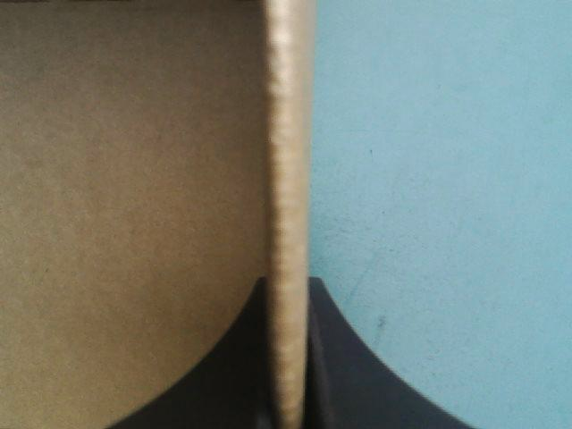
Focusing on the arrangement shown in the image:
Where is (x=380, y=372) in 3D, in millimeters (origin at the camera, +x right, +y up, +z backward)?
(16, -30, -75)

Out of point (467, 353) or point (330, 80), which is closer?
point (467, 353)

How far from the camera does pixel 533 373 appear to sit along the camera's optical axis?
343 millimetres

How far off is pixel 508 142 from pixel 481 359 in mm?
183

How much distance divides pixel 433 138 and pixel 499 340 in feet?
0.566

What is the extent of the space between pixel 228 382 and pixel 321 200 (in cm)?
31.4

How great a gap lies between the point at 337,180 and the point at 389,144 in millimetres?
57

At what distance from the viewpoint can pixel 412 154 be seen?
0.388 metres

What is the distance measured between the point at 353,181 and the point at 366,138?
42 mm

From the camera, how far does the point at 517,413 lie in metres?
0.336

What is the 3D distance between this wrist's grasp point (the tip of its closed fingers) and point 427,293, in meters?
0.268

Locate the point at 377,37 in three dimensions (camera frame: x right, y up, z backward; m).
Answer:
(0.087, 0.147, -0.416)

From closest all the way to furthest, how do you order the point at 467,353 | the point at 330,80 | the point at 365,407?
1. the point at 365,407
2. the point at 467,353
3. the point at 330,80

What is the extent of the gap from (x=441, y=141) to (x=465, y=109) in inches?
1.47

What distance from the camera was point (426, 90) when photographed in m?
0.401

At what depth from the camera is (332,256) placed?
1.214 ft

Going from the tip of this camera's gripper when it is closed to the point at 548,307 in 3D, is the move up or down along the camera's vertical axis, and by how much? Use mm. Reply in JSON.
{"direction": "down", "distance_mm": 58}

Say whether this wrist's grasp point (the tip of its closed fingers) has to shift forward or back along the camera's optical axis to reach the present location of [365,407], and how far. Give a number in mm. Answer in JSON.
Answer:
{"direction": "back", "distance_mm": 57}

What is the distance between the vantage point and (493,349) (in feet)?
1.141

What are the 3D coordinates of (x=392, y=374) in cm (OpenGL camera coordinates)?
(1.8, -3.1, -7.5)

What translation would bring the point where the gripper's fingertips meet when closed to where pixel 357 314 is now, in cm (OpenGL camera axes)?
(5.7, -6.5, -23.6)

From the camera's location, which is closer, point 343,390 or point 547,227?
point 343,390

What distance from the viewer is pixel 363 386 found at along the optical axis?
7.1 cm

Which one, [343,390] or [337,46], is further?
[337,46]

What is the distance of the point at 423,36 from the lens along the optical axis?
414mm

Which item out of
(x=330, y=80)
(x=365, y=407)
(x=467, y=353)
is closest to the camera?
(x=365, y=407)

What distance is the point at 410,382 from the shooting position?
1.130 ft
